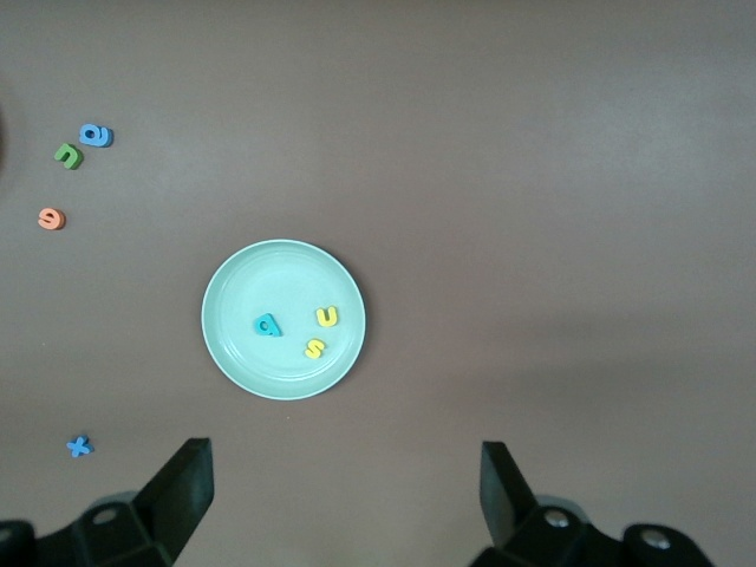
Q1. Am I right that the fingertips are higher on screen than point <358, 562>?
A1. yes

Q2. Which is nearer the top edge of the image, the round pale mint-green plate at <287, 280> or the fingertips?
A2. the round pale mint-green plate at <287, 280>

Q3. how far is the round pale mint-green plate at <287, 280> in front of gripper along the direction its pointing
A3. 40.6 cm

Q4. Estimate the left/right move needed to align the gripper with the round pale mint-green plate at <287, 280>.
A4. left: 10.1 cm

